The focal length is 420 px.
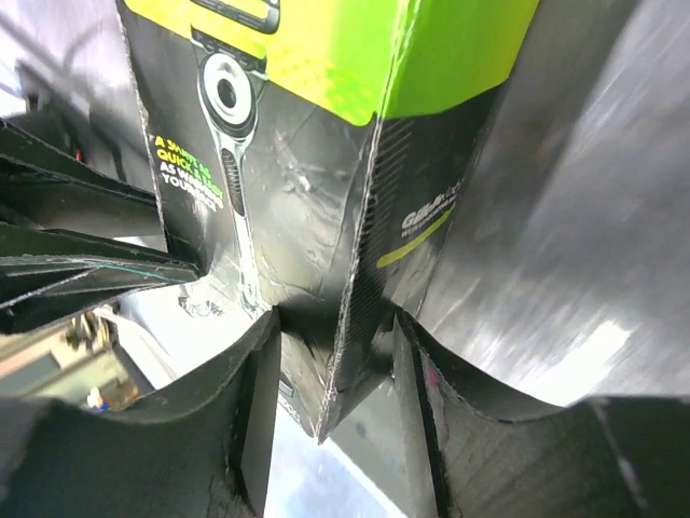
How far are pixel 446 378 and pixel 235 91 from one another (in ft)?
0.267

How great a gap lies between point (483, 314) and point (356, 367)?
0.168ft

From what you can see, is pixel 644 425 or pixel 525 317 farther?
pixel 525 317

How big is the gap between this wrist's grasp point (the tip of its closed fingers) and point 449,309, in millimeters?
45

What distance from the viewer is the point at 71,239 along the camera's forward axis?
0.479 ft

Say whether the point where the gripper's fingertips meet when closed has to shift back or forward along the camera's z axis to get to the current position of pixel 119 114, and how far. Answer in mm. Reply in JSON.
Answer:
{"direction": "forward", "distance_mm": 159}

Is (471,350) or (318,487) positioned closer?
(471,350)

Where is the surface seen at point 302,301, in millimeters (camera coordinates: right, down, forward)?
(-12, 12, 124)

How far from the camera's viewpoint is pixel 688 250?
98 millimetres

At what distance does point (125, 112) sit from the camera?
0.976 ft

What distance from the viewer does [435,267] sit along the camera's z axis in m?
0.152

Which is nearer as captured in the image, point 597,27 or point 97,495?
point 97,495

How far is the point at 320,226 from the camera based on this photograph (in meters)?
0.102

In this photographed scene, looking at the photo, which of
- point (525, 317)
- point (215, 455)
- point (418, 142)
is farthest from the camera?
point (525, 317)

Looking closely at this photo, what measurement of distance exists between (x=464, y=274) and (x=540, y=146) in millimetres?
53

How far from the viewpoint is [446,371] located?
9.0cm

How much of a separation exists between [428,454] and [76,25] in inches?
13.71

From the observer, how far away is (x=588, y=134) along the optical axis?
0.331ft

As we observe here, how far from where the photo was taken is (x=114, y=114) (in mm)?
314

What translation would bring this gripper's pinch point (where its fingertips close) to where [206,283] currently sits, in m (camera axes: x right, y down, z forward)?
(-0.054, -0.011, 0.022)

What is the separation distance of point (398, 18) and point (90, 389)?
6.319m

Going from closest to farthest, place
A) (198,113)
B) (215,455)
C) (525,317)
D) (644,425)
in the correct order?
(644,425), (215,455), (198,113), (525,317)

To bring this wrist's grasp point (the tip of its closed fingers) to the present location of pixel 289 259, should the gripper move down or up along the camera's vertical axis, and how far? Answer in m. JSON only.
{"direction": "up", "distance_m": 0.021}

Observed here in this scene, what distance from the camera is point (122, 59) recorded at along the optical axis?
0.261 meters

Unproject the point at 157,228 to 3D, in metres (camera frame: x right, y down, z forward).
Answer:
(-0.082, -0.014, 0.186)

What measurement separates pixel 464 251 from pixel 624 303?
4.9 cm

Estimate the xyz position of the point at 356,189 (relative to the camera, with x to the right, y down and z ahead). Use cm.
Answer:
(0.3, -1.5, 8.9)
